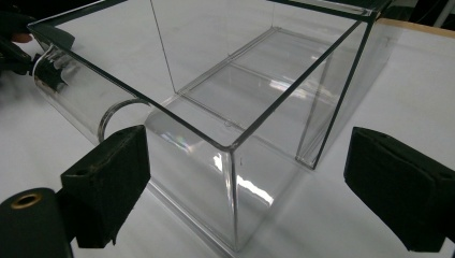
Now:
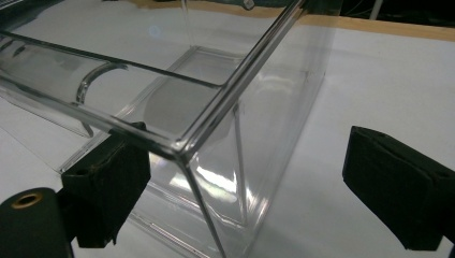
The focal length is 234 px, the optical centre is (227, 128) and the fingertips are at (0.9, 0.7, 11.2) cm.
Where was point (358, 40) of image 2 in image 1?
[421, 39]
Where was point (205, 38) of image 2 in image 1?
[285, 23]
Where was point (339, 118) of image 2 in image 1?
[397, 93]
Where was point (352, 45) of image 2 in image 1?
[415, 42]
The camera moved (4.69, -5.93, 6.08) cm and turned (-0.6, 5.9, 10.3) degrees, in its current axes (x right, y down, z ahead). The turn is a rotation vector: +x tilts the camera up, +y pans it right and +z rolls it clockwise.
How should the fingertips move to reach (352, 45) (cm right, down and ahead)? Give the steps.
Match in image 1: (415, 42)
Lens distortion: small
Without the rotation = (415, 42) rotated by (0.6, -5.9, -10.3) degrees = (362, 17)
Disparity in y = 17 − 45 = -28 px
Pixels from centre = 17 − 128 = -111 px
Depth = (focal length × move down − pixels from centre × move ahead) / disparity = (234 × (-5.93) − (-111) × 6.08) / (-28) = (-1387.62 − (-674.88)) / (-28) = -712.74 / (-28) = 25.5 cm
Right of the camera ≈ 13.8 cm
Down from the camera ≈ -9.1 cm
From the fingertips = (right, down, depth) − fingertips = (13.8, -9.1, 25.5) − (0.9, 0.7, 11.2) = (12.9, -9.8, 14.3) cm
Between the fingers? no
